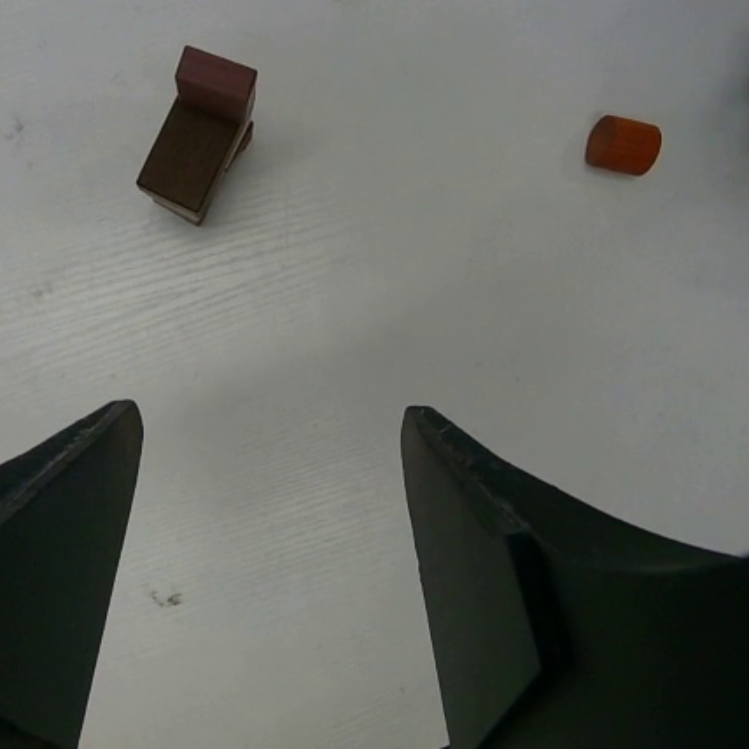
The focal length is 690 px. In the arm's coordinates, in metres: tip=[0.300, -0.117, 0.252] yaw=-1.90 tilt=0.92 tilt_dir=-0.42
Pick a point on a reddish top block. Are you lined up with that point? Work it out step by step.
Reddish top block: at (216, 84)
Where the gripper would land if lowered straight down: (237, 381)
Offset right in the image ≈ -0.013 m
Offset up in the image ≈ 0.118 m
Image right, in the arm's axes = (cos(yaw), sin(yaw)) = (cos(-1.90), sin(-1.90)) = (-0.323, -0.946)
Image up, in the arm's axes = (-sin(yaw), cos(yaw)) = (0.946, -0.323)
Move = offset right × image right + offset up × image up = -0.013 × (-0.323, -0.946) + 0.118 × (0.946, -0.323) = (0.116, -0.026) m
New position = tip + move = (0.300, -0.117) + (0.116, -0.026) = (0.416, -0.143) m
Length of the move = √(0.116² + (-0.026)²) = 0.119 m
Lined up (within 0.02 m)? 0.119 ≥ 0.02, so no
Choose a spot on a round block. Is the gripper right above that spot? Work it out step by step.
Round block: at (623, 146)
Where the gripper would land if lowered straight down: (237, 381)
Offset right in the image ≈ 0.210 m
Offset up in the image ≈ 0.130 m
Image right, in the arm's axes = (cos(yaw), sin(yaw)) = (cos(-1.90), sin(-1.90)) = (-0.323, -0.946)
Image up, in the arm's axes = (-sin(yaw), cos(yaw)) = (0.946, -0.323)
Move = offset right × image right + offset up × image up = 0.210 × (-0.323, -0.946) + 0.130 × (0.946, -0.323) = (0.055, -0.241) m
New position = tip + move = (0.300, -0.117) + (0.055, -0.241) = (0.355, -0.358) m
Length of the move = √(0.055² + (-0.241)²) = 0.247 m
Lined up (within 0.02 m)? 0.247 ≥ 0.02, so no
